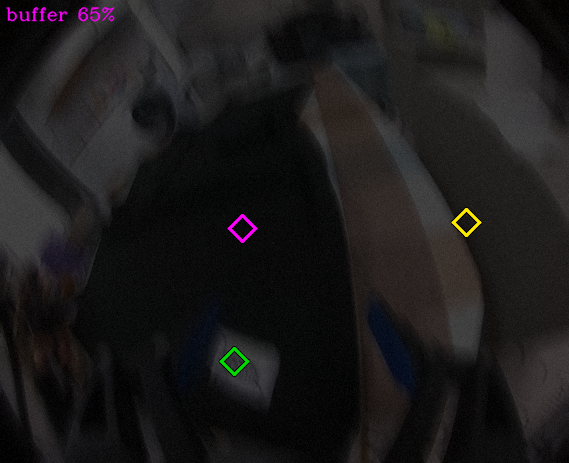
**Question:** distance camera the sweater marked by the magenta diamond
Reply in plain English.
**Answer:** The depth of the sweater marked by the magenta diamond is 20.7 cm.

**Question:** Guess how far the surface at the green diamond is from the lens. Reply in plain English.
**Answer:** The surface at the green diamond lies at roughly 14.3 cm from the camera.

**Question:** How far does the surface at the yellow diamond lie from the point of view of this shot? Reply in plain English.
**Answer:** The surface at the yellow diamond appears at a camera distance of 23.1 cm.

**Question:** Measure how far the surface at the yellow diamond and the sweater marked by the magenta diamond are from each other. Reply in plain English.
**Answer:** Between the surface at the yellow diamond and the sweater marked by the magenta diamond, the distance is 29.6 cm.

